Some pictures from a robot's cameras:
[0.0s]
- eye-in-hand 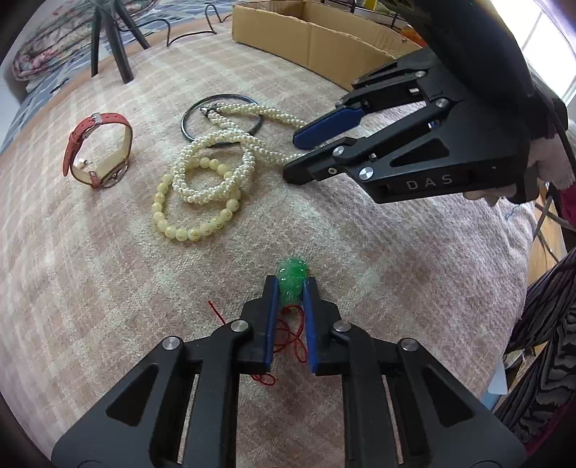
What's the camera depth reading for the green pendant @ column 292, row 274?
about 11.6 centimeters

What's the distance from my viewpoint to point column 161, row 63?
about 20.7 centimeters

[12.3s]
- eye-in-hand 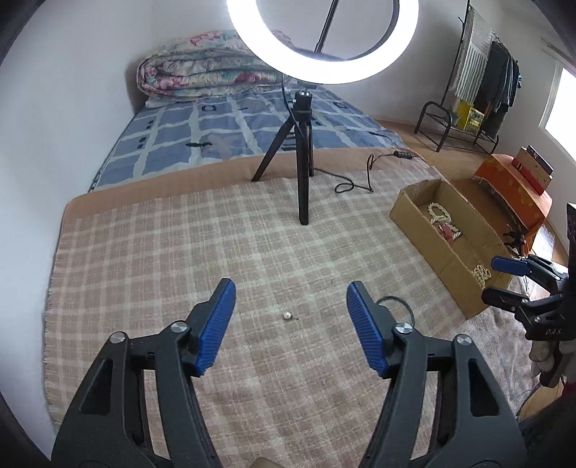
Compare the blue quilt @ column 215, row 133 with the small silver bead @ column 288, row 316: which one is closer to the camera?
the small silver bead

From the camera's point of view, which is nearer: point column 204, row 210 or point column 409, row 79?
point column 204, row 210

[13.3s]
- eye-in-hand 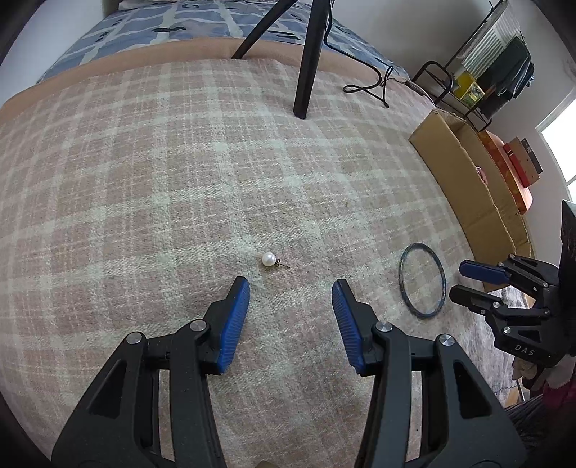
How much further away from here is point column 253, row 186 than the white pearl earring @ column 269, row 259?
about 2.1 centimeters

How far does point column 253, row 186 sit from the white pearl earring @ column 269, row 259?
about 5.4 centimeters

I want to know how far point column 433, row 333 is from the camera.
about 15.2 centimeters

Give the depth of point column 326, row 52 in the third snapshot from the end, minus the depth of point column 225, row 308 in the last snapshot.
9.0 centimeters

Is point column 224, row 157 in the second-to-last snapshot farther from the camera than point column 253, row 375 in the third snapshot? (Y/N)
Y

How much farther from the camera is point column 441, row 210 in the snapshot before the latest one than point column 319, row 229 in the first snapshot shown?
27.9 centimeters

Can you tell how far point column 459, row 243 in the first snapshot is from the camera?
about 14.8 centimeters

